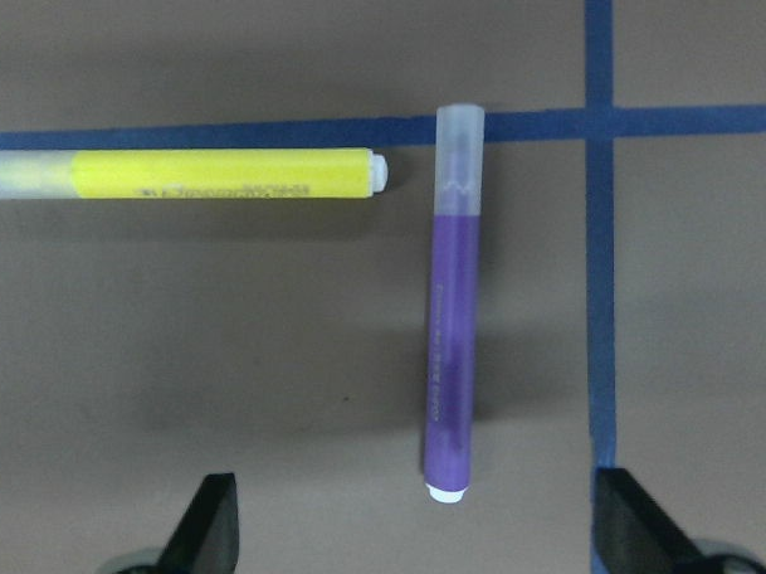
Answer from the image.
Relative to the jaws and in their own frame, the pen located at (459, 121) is 0.7 in to the right, 4.0 in up and 1.3 in forward.
